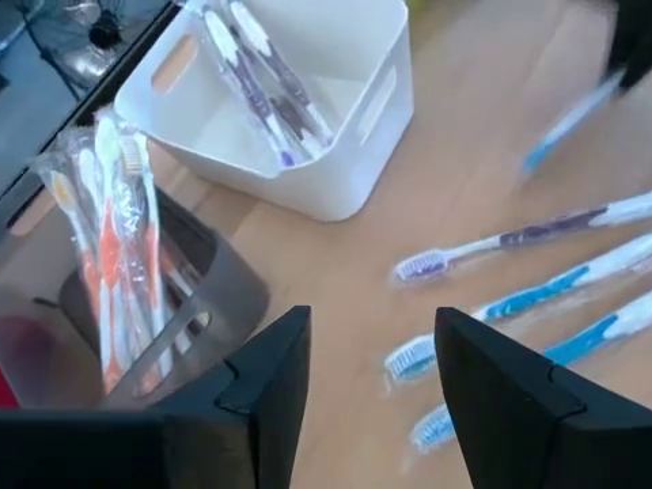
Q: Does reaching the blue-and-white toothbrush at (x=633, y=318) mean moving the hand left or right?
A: Right, judging by the image.
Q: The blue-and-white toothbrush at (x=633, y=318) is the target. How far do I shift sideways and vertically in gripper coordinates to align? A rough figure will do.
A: Shift 6 inches to the right and 2 inches down.
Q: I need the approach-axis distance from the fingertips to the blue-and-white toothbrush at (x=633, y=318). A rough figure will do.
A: Roughly 4 inches.
